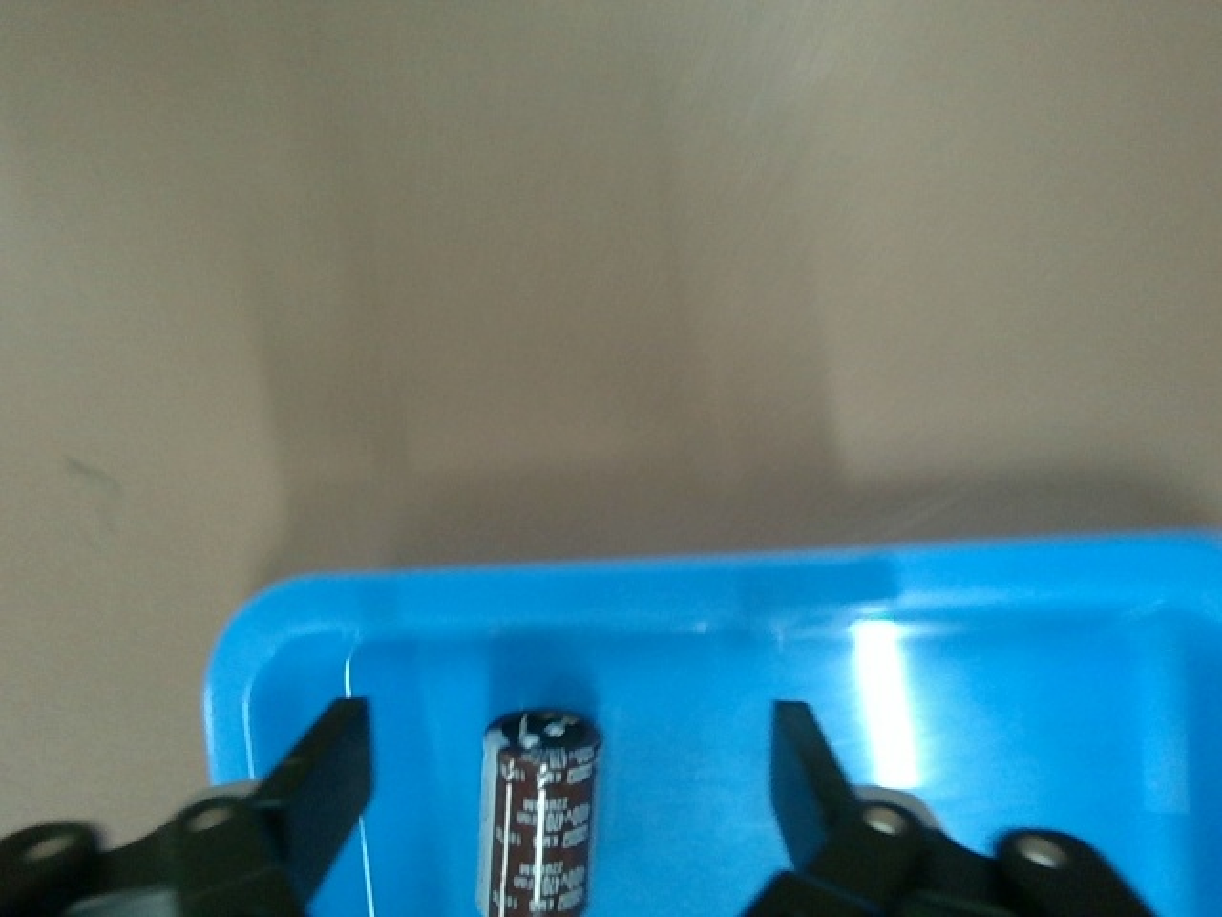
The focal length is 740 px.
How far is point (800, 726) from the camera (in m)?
0.138
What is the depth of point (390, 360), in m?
0.207
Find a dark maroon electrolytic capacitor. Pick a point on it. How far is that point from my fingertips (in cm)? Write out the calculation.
Where the fingertips would meet: pixel (570, 746), depth ≈ 16.4 cm
Dark maroon electrolytic capacitor: pixel (541, 812), depth ≈ 18.3 cm
Forward = object depth - fingertip depth = 18.3 - 16.4 = 1.9 cm
Right of the fingertips ≈ -0.9 cm
Down from the fingertips ≈ 2.4 cm
Total distance = √(forward² + right² + down²) = √(1.9² + (-0.9)² + 2.4²) = 3.2 cm
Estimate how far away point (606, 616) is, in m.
0.167
